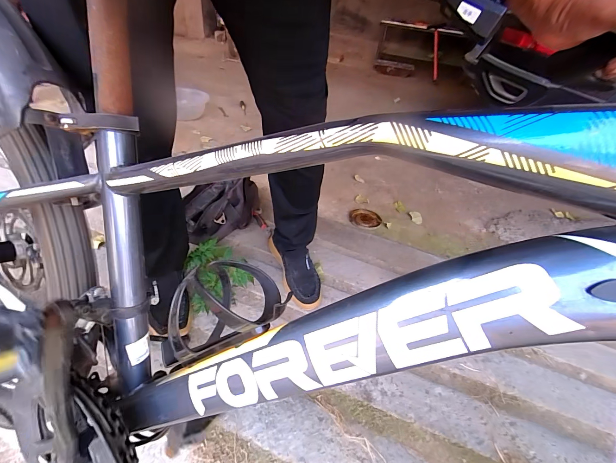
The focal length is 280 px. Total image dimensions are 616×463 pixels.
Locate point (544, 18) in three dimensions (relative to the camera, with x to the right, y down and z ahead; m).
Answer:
(0.243, -0.218, 0.290)

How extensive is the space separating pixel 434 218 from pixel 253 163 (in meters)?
1.15

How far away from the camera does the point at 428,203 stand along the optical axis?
4.234ft

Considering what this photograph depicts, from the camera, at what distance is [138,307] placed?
0.29m

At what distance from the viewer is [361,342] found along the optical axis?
0.591ft

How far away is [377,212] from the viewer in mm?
1200

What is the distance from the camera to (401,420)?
576mm

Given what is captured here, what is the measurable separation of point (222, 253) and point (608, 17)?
743mm

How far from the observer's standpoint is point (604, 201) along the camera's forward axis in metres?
0.13

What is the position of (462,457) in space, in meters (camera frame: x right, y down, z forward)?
(0.293, 0.427, 0.535)

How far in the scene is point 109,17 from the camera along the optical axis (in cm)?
23.7

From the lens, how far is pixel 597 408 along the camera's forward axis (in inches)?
23.44

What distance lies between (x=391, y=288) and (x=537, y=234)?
1212 mm

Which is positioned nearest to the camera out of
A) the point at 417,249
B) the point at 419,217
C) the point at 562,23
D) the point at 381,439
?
the point at 562,23

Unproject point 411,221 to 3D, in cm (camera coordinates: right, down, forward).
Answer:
(42.1, -3.8, 114.4)

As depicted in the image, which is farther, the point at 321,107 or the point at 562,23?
the point at 321,107

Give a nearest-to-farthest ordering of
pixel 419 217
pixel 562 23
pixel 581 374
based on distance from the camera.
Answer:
1. pixel 562 23
2. pixel 581 374
3. pixel 419 217

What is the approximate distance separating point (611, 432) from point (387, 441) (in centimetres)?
44.9

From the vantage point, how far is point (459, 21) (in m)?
0.32

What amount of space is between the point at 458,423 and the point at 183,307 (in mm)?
650

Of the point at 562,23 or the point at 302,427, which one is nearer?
the point at 562,23

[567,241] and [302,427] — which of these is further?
[302,427]

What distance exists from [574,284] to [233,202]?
887 millimetres
